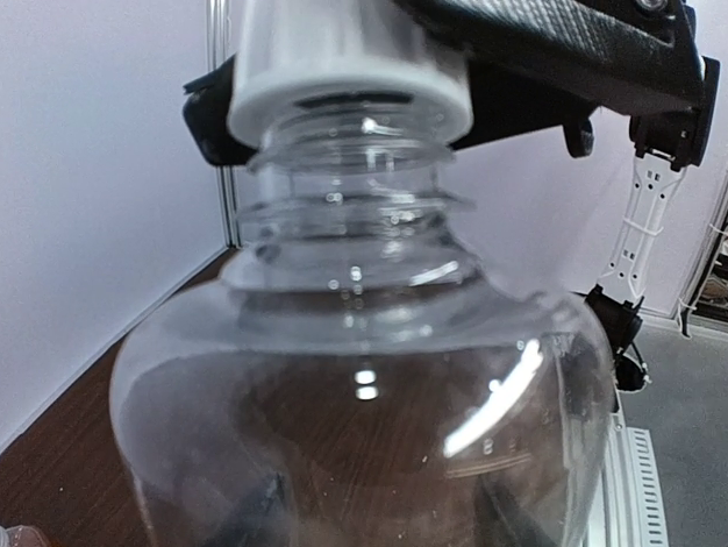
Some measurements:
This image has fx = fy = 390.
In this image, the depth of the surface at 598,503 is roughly 336 millimetres.
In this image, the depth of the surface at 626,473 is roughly 365 millimetres.
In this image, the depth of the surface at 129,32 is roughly 487 millimetres.
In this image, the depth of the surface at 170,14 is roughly 554 millimetres.
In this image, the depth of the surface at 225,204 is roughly 851 millimetres.
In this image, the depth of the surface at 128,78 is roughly 519 millimetres.
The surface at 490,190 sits 674 millimetres from the camera.
